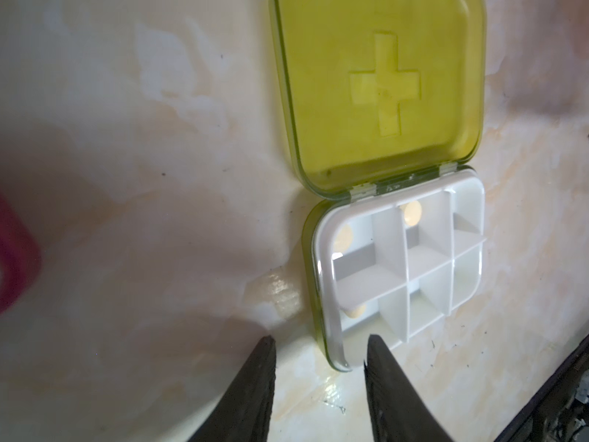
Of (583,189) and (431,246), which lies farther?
(583,189)

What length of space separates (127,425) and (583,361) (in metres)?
0.435

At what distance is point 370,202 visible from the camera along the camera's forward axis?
9.1 cm

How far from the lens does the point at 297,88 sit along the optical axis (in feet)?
0.269

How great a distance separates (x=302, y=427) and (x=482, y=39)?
0.620 feet

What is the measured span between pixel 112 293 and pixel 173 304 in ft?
0.053

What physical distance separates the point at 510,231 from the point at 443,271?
0.096 meters

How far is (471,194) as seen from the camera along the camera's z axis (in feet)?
0.376

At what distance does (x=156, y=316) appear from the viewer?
0.082m

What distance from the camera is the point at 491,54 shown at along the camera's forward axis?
0.121 metres

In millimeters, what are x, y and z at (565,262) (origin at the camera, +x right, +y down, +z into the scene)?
(253, 36, 209)

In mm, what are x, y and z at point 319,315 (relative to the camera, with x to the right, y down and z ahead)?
(10, 34, 95)

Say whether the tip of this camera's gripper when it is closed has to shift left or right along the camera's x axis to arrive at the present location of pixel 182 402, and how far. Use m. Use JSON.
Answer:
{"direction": "left", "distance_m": 0.047}

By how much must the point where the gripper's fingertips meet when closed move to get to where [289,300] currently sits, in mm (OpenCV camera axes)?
(-10, -18, 4)

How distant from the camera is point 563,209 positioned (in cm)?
18.8

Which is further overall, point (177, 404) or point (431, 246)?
point (431, 246)

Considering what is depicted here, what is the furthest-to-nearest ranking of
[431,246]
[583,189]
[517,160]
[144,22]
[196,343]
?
[583,189]
[517,160]
[431,246]
[196,343]
[144,22]

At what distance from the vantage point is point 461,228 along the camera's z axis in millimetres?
121

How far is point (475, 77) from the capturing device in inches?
4.36

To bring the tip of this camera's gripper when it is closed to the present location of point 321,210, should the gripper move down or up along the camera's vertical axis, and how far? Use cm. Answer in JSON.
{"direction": "up", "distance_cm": 5.2}

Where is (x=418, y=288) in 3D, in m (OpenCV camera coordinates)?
(0.066, 0.033, 0.126)

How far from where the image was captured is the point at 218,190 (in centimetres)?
8.2

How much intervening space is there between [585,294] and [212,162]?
398mm

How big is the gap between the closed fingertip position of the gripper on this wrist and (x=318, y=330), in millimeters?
8

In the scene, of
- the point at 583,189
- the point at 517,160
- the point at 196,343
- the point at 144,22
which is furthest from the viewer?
the point at 583,189

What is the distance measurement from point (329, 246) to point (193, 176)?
49 millimetres
